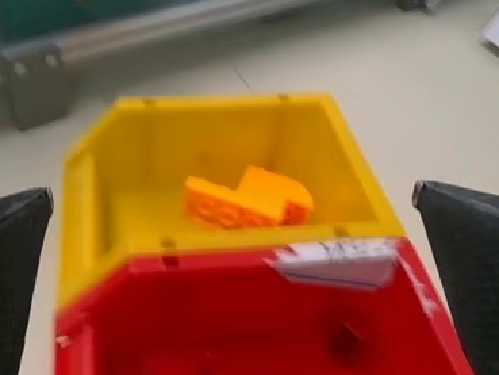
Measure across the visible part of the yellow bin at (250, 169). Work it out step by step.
Real size ≈ 17.6 cm
Edge pixels: (63, 208), (357, 147)
Apparent size = sqrt((357 - 63)^2 + (208 - 147)^2) = 300 px
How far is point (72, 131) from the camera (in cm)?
42.7
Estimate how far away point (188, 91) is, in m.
0.484
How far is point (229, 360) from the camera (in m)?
0.291
